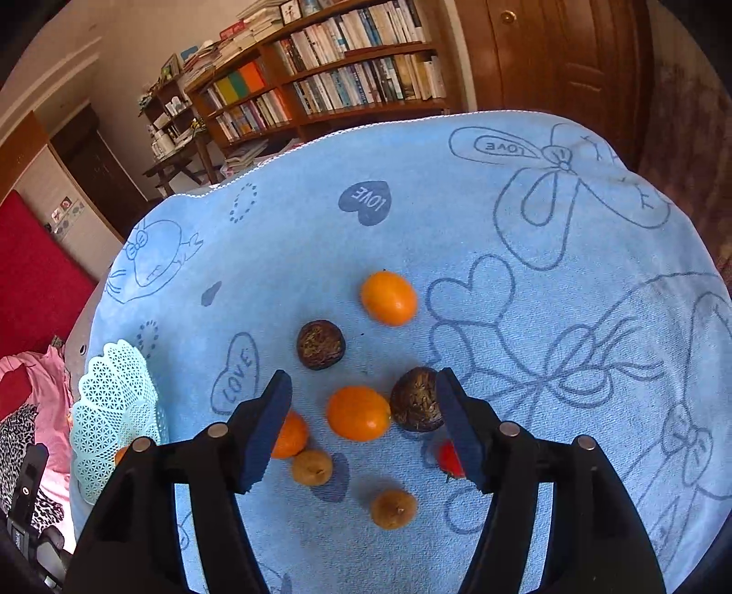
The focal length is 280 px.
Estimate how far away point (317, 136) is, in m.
1.32
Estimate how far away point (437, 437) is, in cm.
16.6
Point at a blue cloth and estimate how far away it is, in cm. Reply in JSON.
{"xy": [575, 302], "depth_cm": 17.8}
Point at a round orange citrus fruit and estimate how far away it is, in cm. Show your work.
Location: (359, 415)
Edges: (326, 413), (390, 413)
Size in the image = 390 - 326 = 64 px
True size ≈ 4.0 cm
Depth = focal length * true size / size in the image = 280 * 4.0 / 64 = 17.5 cm
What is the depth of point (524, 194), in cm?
24.6
